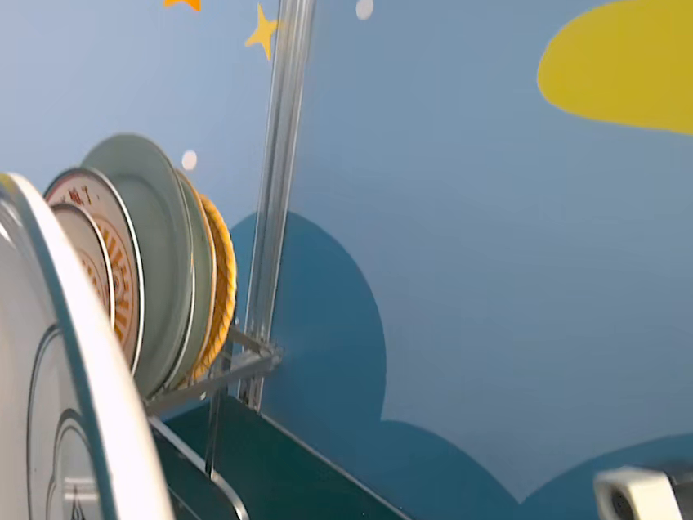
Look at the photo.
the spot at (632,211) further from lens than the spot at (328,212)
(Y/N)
N.
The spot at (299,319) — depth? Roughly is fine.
Approx. 37 inches.
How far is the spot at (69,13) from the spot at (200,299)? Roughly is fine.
Approx. 15 inches.
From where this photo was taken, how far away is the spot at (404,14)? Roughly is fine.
Approx. 31 inches.
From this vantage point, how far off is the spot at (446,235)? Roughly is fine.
Approx. 31 inches.
